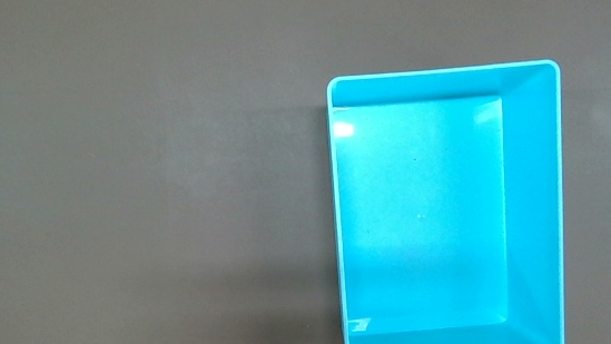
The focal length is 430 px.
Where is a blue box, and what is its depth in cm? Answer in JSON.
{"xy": [447, 159], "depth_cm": 54.6}
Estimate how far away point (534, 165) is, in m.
0.488
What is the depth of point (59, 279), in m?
0.558
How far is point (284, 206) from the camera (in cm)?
55.0
